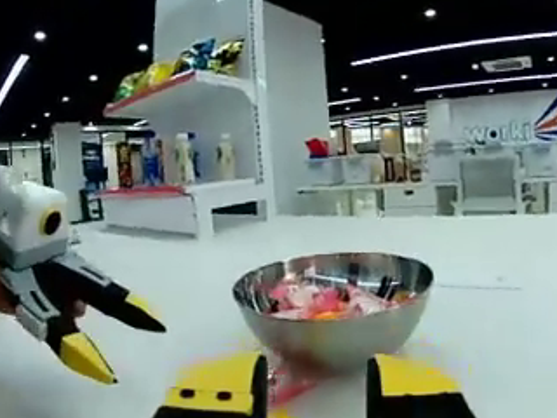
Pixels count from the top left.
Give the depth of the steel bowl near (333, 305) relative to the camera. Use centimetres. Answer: Close to 38.2 centimetres.
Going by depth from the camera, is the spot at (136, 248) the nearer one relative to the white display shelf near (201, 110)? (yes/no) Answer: Yes
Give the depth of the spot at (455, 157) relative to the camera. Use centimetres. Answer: Depth: 220.3 centimetres.
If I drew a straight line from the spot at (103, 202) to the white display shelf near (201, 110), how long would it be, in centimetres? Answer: They're about 61.8 centimetres apart.
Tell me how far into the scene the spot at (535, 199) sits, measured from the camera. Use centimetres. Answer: About 197.4 centimetres from the camera.
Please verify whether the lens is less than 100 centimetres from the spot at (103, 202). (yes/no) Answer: No
